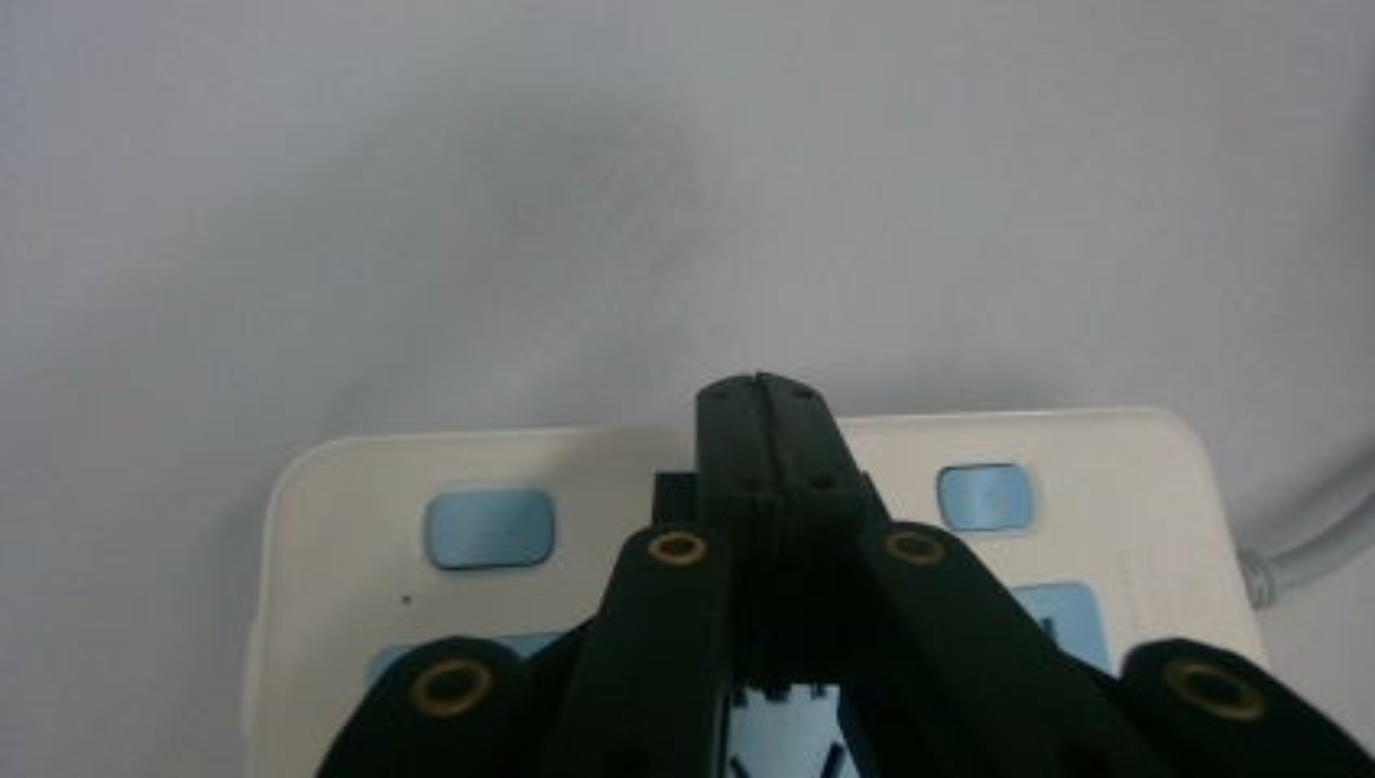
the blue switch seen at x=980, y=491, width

1.2 cm.

